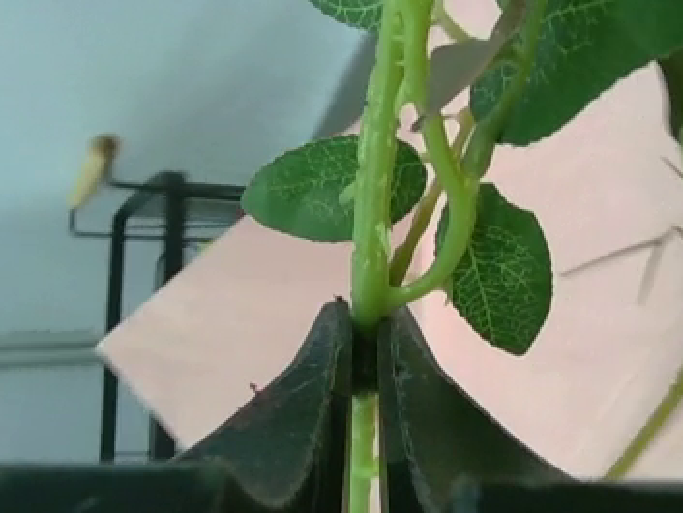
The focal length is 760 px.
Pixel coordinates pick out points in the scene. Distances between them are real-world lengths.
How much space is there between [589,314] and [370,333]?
0.864 ft

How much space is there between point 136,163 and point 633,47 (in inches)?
25.72

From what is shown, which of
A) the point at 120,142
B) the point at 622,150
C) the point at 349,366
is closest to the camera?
the point at 349,366

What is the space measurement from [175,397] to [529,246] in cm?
38.1

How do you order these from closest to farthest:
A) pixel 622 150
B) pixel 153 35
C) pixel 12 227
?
pixel 622 150 < pixel 153 35 < pixel 12 227

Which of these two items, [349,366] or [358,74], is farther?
[358,74]

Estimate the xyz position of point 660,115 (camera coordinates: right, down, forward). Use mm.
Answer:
(139, -61, 318)

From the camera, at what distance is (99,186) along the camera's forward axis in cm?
71.5

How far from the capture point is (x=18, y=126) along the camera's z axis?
0.66 metres

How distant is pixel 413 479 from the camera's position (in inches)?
2.73

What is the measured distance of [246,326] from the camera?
48.7 centimetres

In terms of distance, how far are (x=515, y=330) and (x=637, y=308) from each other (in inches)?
8.82

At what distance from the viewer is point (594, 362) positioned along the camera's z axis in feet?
1.17

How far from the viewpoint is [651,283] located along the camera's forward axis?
32.4cm

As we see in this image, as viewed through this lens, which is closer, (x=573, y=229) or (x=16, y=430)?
(x=573, y=229)

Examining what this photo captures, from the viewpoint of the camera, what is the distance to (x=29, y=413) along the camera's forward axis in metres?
0.93

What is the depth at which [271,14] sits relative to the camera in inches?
23.62

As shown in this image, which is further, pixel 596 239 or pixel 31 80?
pixel 31 80

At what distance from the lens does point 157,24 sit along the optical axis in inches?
23.18

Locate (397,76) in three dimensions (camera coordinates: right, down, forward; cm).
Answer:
(0.8, -2.6, 10.9)

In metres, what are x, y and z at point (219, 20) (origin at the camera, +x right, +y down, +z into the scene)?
(-0.096, -0.186, 0.596)

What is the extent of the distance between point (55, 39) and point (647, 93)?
447 millimetres

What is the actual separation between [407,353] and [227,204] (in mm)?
437
